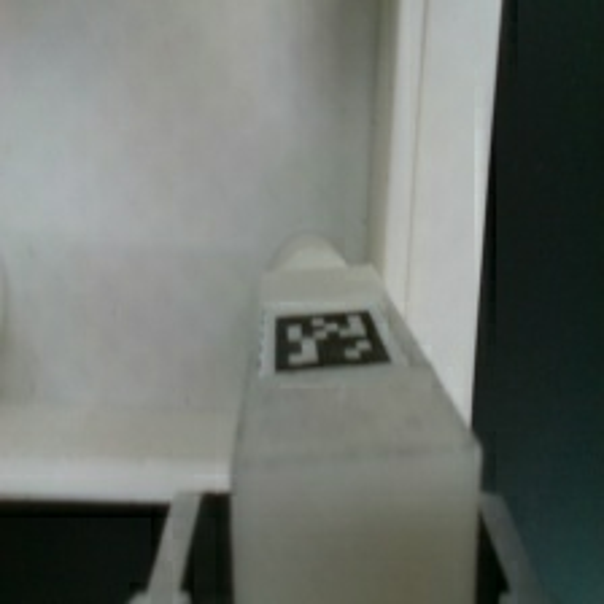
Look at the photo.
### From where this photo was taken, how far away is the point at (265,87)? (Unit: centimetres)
13.6 cm, roughly.

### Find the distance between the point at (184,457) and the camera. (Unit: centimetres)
Somewhere near 12.4 cm.

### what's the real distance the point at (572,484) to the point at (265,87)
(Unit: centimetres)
The distance is about 13.7 cm.

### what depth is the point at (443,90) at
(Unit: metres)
That's 0.114 m.

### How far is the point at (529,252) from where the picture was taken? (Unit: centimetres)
Depth: 14.9 cm.

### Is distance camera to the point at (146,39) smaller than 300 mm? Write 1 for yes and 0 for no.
1

